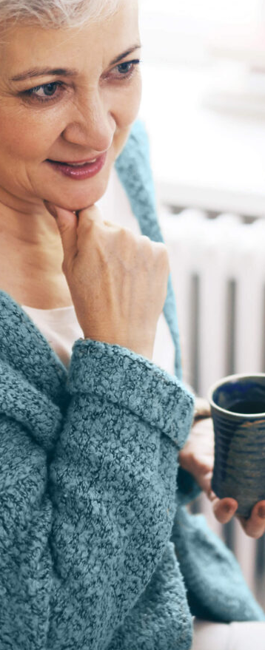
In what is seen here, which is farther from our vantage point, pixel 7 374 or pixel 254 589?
pixel 254 589

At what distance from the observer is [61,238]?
3.20 ft

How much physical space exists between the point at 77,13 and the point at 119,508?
460mm

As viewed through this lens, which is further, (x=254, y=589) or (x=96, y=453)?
(x=254, y=589)

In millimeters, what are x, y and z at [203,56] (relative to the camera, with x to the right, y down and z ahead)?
(153, -576, 1898)

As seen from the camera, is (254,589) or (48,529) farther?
(254,589)

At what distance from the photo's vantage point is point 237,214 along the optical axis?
1.56 m

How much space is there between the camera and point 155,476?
869mm

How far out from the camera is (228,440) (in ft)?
3.18

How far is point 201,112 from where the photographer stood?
68.5 inches

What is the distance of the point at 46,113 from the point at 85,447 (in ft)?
1.06

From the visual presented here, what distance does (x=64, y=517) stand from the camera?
2.73 feet

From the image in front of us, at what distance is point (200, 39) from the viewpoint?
1.88 m

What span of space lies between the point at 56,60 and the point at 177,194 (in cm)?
76

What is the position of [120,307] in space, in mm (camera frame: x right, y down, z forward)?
(-13, -18, 920)

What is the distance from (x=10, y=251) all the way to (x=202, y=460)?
1.29 ft

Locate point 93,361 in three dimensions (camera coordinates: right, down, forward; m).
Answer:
(-0.04, 0.04, 0.86)

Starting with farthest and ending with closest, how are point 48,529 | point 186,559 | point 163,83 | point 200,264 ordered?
point 163,83
point 200,264
point 186,559
point 48,529

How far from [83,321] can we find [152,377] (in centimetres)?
10

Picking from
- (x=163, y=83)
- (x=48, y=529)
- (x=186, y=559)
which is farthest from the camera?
(x=163, y=83)

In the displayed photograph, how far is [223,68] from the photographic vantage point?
72.3 inches

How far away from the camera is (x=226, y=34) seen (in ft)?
5.50

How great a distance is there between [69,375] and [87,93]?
0.28 metres
